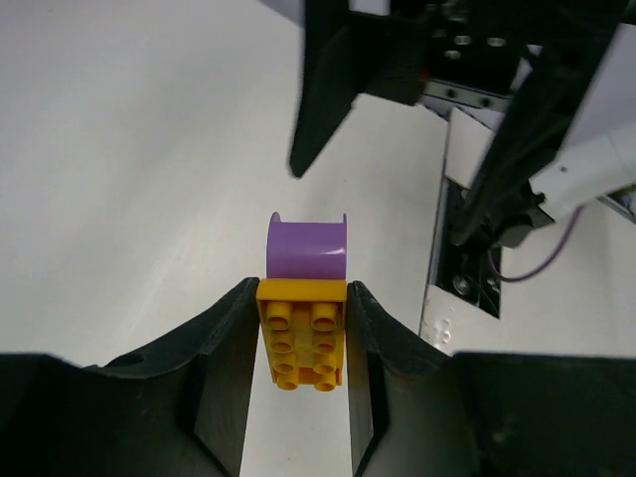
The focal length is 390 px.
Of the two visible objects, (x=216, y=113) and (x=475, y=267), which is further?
(x=475, y=267)

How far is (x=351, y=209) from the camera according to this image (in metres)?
0.523

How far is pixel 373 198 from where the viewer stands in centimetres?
54.8

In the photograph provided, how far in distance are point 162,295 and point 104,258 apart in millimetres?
64

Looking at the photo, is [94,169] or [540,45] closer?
[540,45]

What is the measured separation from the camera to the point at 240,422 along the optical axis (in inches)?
4.42

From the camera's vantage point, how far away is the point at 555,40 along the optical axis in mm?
147

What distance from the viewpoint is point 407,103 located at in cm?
23.2

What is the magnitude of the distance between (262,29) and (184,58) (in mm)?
154

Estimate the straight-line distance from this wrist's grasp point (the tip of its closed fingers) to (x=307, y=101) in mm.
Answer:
101

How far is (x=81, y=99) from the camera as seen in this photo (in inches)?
16.63

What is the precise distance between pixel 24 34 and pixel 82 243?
0.260 meters

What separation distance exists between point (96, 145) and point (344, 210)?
0.976ft

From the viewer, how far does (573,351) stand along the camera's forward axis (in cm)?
59.8

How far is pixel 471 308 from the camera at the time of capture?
54.1 cm

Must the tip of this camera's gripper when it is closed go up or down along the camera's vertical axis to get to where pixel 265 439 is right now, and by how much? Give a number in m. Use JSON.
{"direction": "down", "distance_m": 0.167}

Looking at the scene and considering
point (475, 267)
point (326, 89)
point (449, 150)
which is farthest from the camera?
point (449, 150)

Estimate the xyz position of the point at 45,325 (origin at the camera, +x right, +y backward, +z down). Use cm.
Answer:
(-22.9, -32.7, 6.9)

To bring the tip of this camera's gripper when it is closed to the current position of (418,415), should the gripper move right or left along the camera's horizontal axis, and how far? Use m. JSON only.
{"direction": "right", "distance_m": 0.019}

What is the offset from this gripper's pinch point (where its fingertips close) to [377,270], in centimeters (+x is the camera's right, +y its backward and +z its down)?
(8.6, -35.0, 1.7)

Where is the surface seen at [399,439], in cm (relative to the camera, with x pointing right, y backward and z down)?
(1.3, -5.9, 3.0)

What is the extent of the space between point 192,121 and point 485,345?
48.1 centimetres

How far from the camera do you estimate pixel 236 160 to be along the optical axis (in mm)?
476

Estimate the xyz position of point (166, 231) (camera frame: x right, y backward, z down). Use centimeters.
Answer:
(-15.4, -40.4, -1.4)

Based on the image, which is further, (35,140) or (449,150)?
(449,150)

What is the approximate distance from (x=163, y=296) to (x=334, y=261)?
0.279 m

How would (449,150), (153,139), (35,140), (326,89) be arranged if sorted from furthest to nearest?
(449,150)
(153,139)
(35,140)
(326,89)
